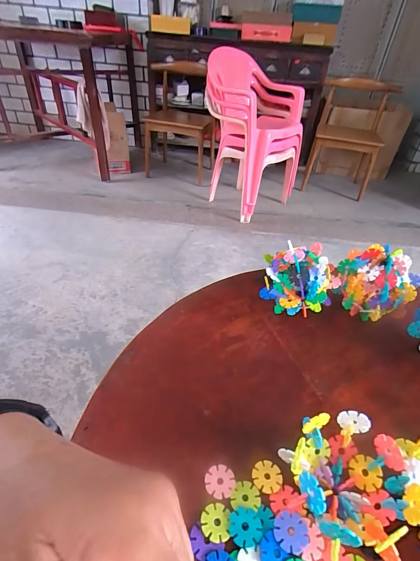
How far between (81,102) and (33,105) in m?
0.687

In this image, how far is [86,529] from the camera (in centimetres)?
10.4

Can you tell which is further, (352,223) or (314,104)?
(314,104)

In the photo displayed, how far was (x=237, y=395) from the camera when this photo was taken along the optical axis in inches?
15.93

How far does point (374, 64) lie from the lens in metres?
2.209

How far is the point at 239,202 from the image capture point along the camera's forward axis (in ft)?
6.323

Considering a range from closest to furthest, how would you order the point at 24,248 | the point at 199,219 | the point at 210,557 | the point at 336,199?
1. the point at 210,557
2. the point at 24,248
3. the point at 199,219
4. the point at 336,199

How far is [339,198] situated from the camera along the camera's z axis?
81.07 inches

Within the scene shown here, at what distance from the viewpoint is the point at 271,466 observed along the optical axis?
33.7 centimetres

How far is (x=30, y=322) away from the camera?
1.137 metres

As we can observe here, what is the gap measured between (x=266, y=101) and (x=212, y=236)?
0.899 meters

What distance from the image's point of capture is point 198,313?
1.687ft

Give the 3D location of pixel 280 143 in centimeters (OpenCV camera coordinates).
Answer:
(37.7, -72.9, 161.6)

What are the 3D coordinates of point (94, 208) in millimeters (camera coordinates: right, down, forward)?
(-675, -419, 1776)

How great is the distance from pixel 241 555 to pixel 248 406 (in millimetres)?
148

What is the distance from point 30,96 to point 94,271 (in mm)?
1683

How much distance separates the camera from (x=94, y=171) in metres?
2.230

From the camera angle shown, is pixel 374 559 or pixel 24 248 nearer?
pixel 374 559

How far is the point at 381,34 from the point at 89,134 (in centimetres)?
209.6

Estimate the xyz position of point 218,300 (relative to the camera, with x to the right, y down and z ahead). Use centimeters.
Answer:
(1.5, 3.5, 54.2)

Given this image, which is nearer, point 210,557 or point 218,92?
point 210,557

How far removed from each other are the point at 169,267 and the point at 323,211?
3.588ft

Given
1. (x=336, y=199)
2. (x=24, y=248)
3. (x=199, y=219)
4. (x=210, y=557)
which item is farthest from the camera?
(x=336, y=199)
